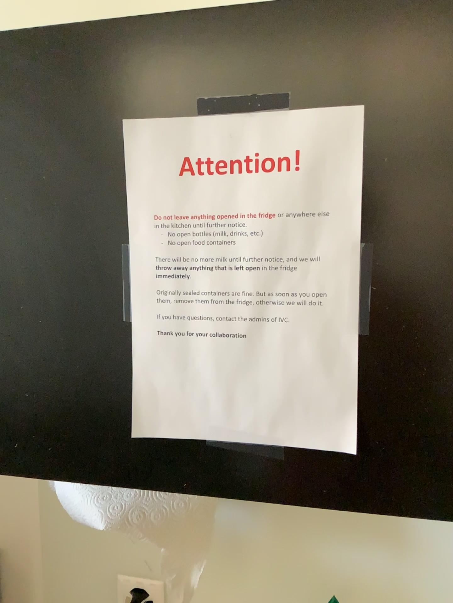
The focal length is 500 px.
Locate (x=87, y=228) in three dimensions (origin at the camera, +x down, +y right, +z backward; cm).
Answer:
(-6, -13, -48)

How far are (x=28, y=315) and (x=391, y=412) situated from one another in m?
0.36

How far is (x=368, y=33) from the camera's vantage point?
0.41 meters

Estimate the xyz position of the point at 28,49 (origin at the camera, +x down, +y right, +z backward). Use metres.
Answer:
(-0.23, -0.19, -0.48)

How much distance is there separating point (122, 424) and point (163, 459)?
0.05m

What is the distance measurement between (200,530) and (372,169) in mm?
541

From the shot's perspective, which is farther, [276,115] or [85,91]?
[85,91]

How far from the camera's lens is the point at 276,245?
445 mm

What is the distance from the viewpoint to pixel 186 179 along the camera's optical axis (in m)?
0.45

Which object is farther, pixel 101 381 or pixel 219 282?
pixel 101 381

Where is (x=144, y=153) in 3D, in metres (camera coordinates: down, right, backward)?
(-0.13, -0.07, -0.46)

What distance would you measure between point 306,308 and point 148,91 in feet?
0.79

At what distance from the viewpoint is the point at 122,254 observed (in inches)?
18.7

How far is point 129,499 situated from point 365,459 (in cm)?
38

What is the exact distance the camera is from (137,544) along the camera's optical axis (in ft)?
2.81

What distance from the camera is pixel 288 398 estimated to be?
0.46 meters

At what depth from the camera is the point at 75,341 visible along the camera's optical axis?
0.50 m

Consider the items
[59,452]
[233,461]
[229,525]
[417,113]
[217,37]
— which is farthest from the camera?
[229,525]

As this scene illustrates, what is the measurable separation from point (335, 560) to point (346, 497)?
0.45m

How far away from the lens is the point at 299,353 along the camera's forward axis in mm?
449

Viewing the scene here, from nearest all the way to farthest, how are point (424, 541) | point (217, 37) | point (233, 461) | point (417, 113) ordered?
point (417, 113)
point (217, 37)
point (233, 461)
point (424, 541)

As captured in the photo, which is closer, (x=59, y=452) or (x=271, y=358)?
(x=271, y=358)

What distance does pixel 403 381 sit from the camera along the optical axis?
43 cm
